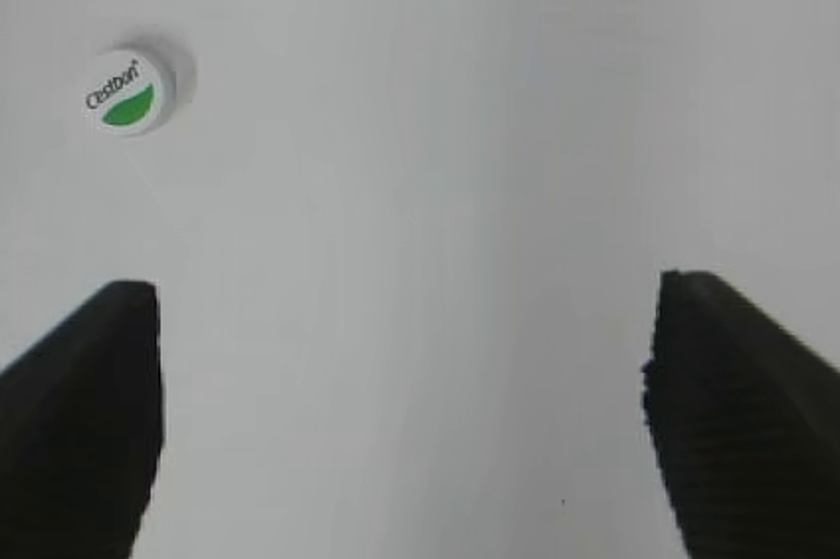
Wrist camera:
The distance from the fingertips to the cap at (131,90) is two hundred forty millimetres.
